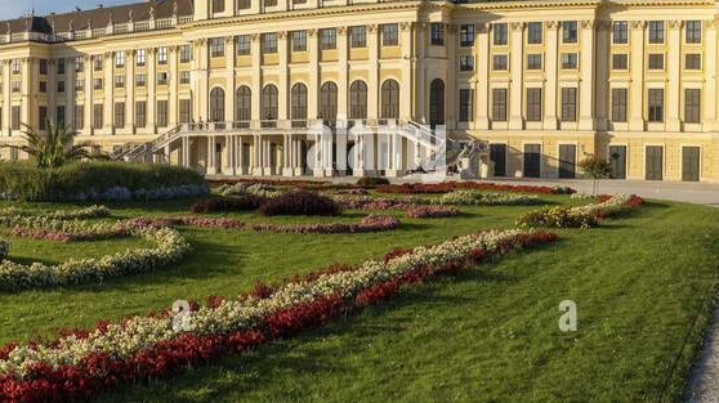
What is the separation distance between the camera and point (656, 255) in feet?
53.3

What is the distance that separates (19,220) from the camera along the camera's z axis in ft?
72.9

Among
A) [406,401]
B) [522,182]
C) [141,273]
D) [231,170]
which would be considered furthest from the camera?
[231,170]

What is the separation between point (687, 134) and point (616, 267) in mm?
49212

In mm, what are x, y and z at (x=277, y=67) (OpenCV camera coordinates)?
(-7006, -11519, 71146)

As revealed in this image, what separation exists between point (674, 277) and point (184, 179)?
22689mm

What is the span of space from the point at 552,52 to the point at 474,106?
7.29m

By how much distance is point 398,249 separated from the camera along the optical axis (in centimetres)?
1678

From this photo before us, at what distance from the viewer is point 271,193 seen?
28776 mm

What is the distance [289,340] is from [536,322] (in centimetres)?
318

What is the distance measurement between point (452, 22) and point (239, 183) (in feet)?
105

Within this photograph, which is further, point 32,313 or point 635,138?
point 635,138

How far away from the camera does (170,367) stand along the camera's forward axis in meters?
7.99

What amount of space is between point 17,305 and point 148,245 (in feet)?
20.6

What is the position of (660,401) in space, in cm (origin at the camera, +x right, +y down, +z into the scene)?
(271, 180, 735)

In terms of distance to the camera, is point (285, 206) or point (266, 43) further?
point (266, 43)

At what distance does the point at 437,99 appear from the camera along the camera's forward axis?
66464 millimetres

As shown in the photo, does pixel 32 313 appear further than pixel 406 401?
Yes

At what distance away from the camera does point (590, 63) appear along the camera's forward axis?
62.3m

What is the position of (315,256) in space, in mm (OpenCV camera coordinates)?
(-886, 1111, 16543)

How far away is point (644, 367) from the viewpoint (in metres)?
8.29

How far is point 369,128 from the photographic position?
64116 millimetres

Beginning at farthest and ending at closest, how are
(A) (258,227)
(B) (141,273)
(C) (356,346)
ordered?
(A) (258,227), (B) (141,273), (C) (356,346)
